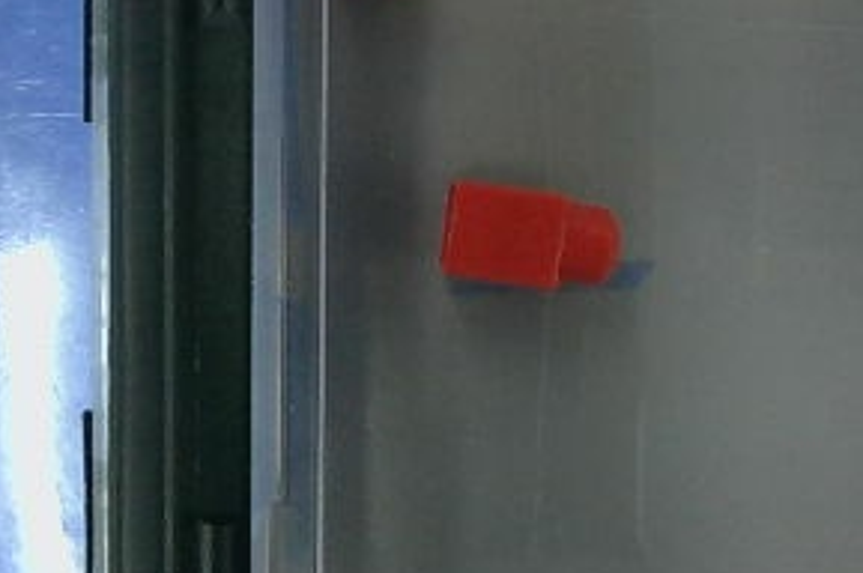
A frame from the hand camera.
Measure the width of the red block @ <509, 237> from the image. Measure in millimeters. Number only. 31
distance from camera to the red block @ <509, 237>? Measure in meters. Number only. 0.447
